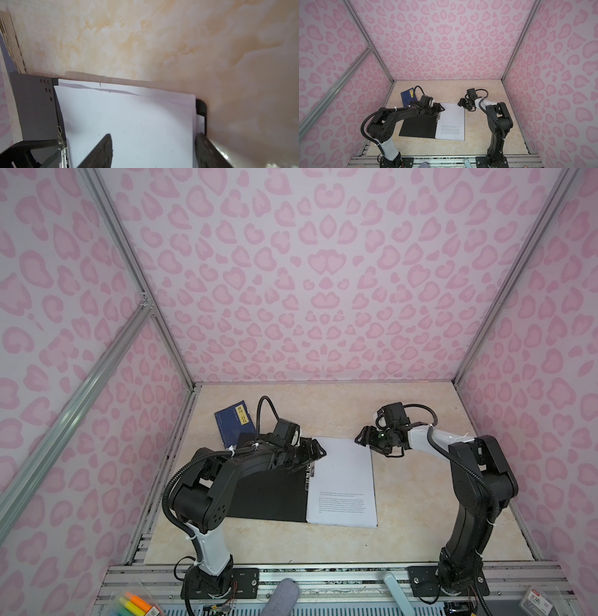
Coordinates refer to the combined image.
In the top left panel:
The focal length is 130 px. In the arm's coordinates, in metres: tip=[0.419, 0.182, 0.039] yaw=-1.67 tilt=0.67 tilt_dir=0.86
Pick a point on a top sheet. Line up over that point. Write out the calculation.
Top sheet: at (130, 115)
Going straight down, the gripper lands at: (167, 124)
Gap right in the image ≈ -0.045 m
Gap up in the image ≈ -0.003 m
Image right, in the arm's axes = (cos(yaw), sin(yaw)) = (cos(-1.67), sin(-1.67)) = (-0.099, -0.995)
Image up, in the arm's axes = (-sin(yaw), cos(yaw)) = (0.995, -0.099)
Move = gap right × image right + gap up × image up = -0.045 × (-0.099, -0.995) + (-0.003) × (0.995, -0.099) = (0.001, 0.045) m
Goal = tip + move = (0.419, 0.182) + (0.001, 0.045) = (0.420, 0.227) m
Distance to move = √(0.001² + 0.045²) = 0.045 m
Lined up already (within 0.02 m)? 0.045 ≥ 0.02, so no
